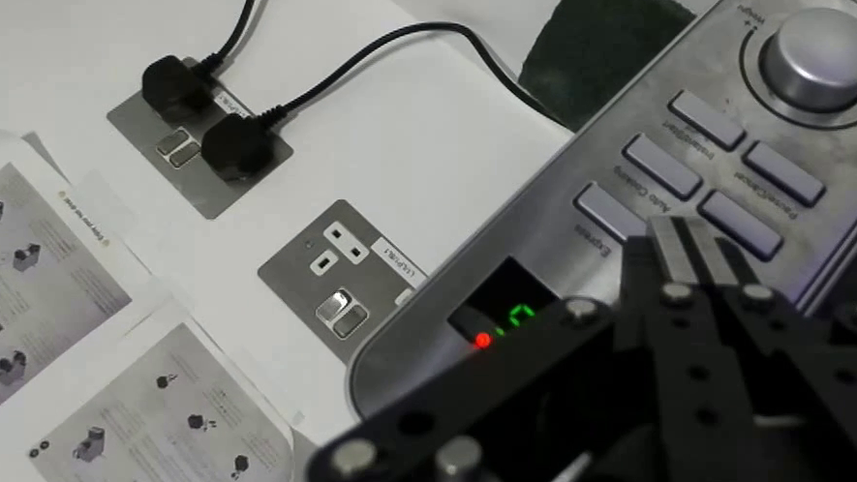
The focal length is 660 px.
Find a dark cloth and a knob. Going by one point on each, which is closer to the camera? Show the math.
Dark cloth: pixel (609, 35), depth ≈ 39.1 cm
Knob: pixel (823, 59), depth ≈ 19.6 cm
Comparison: 19.6 < 39.1
Closer: knob
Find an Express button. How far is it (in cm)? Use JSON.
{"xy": [609, 213], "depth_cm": 18.4}
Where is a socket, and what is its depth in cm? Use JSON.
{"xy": [317, 261], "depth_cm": 50.5}
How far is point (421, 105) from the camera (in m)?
0.559
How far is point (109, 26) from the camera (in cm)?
60.6
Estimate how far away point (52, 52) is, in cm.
59.4
